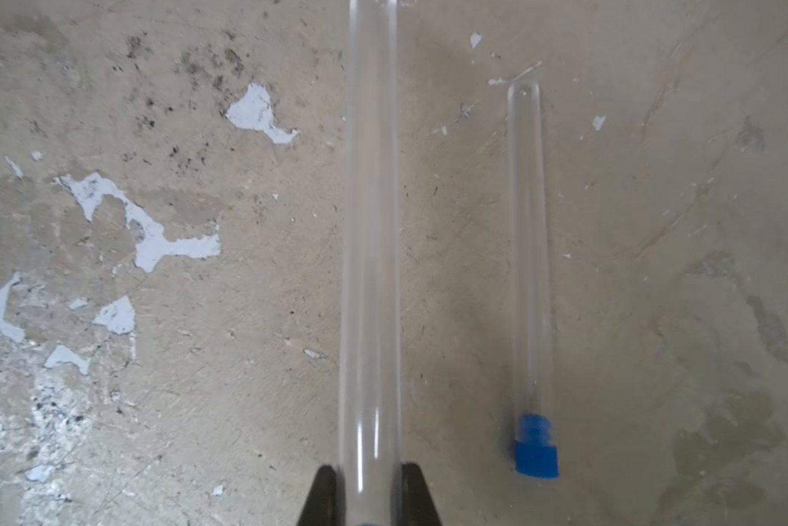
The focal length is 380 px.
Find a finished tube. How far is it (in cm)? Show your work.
Pixel: (530, 266)
Edge pixels: (521, 73), (536, 477)
Span in the image = √((536 - 521)² + (477 - 73)²) = 404 px
Physical span ≈ 16.9 cm
Depth = focal length × physical span / span in the image = 380 × 16.9 / 404 = 15.9 cm
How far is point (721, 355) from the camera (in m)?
0.17
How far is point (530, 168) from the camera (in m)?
0.18
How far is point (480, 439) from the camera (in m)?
0.16
